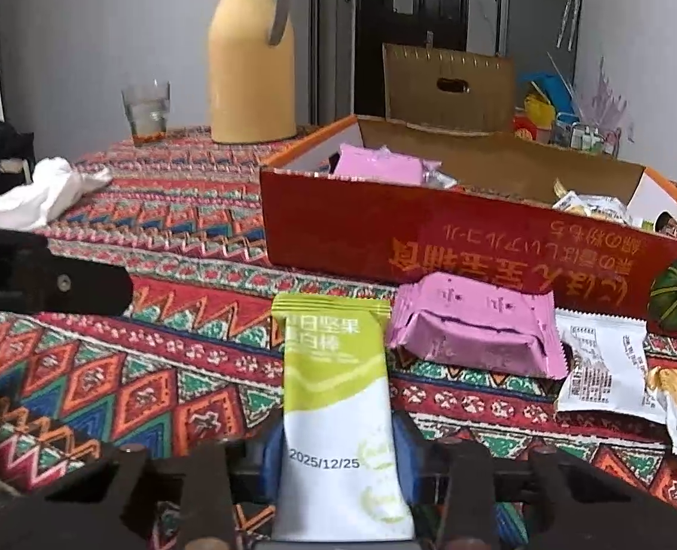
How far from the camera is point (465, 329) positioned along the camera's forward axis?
21.3 cm

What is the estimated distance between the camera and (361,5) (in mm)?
4225

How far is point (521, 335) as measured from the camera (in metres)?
0.209

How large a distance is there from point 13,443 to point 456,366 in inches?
8.90

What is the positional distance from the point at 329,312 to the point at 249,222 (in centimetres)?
22.6

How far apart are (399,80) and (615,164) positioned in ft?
2.923

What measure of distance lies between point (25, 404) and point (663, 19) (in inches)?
81.91

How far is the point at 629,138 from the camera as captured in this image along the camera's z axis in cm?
163.5

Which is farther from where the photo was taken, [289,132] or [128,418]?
[289,132]

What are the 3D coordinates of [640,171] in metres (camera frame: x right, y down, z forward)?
(0.320, -0.119, 0.387)

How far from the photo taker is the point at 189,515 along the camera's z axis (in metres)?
0.062

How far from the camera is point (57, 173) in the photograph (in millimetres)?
436

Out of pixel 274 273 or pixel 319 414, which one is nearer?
pixel 319 414

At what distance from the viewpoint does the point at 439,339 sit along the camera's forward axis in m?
0.215

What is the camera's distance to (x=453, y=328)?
0.213m

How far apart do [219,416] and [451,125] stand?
1185 millimetres

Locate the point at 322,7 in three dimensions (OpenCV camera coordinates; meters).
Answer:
(-0.144, -2.446, 3.528)

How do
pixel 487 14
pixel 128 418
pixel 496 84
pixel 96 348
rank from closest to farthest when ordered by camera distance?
pixel 128 418 → pixel 96 348 → pixel 496 84 → pixel 487 14

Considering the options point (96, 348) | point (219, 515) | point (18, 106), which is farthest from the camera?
point (18, 106)

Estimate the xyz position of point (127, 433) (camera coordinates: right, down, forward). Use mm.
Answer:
(-94, 68, 172)

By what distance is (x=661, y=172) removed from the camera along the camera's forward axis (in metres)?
1.322

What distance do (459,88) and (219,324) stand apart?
1181 mm

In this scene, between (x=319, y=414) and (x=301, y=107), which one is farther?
(x=301, y=107)
